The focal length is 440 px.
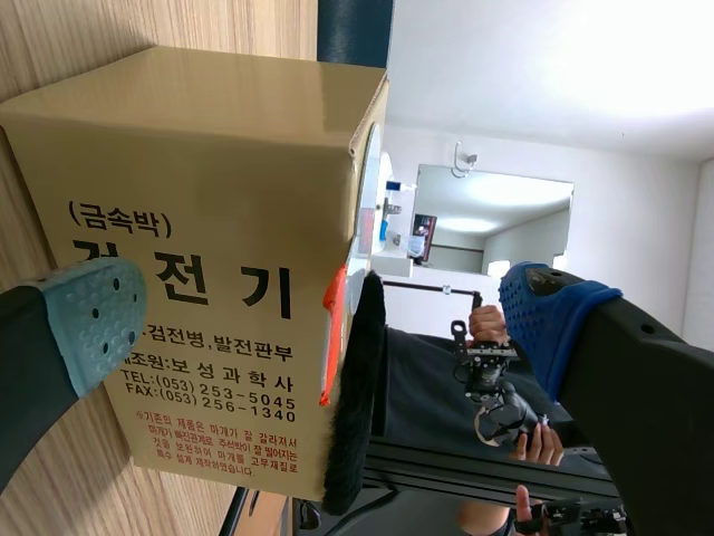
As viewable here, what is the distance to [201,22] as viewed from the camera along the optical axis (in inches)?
8.85

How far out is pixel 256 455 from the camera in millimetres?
192

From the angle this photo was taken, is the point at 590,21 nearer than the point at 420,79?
Yes

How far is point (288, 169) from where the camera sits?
11.5 centimetres

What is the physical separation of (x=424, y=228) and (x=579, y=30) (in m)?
1.41

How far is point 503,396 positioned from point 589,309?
0.80 m

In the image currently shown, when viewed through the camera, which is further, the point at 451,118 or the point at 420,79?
the point at 451,118

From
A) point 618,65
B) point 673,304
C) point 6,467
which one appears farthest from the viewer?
point 673,304

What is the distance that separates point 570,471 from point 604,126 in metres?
1.92

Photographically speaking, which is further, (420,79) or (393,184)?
(393,184)

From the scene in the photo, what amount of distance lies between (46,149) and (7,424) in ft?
0.26

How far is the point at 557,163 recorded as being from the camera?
2.44m

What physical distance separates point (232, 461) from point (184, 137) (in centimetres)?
15.0

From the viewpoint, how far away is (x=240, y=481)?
20.6 cm

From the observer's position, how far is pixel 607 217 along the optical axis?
7.845ft

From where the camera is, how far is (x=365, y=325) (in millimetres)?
179

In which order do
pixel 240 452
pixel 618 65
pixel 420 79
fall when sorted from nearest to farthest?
pixel 240 452 → pixel 618 65 → pixel 420 79

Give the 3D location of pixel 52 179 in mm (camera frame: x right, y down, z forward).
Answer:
(-92, -25, 127)

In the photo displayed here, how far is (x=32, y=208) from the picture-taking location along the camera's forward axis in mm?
138

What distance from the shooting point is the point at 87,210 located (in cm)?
13.1

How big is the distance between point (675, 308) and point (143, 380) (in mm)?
2780

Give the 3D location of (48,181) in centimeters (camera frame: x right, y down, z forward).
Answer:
(-9.4, -2.5, 12.8)

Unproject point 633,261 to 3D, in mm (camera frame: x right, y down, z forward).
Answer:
(1468, -19, 2358)
